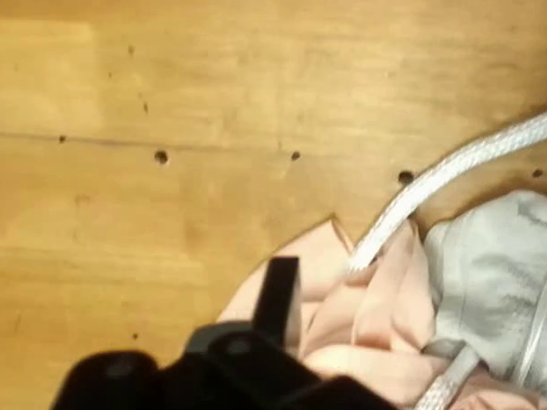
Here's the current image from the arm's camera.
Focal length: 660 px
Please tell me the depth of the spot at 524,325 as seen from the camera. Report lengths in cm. roughly 36.3 cm
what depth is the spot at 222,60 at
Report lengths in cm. roughly 41.6 cm
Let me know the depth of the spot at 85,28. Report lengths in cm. roughly 43.8 cm
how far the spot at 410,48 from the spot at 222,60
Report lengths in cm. roughly 11.6 cm
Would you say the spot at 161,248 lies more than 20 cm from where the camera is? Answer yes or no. yes
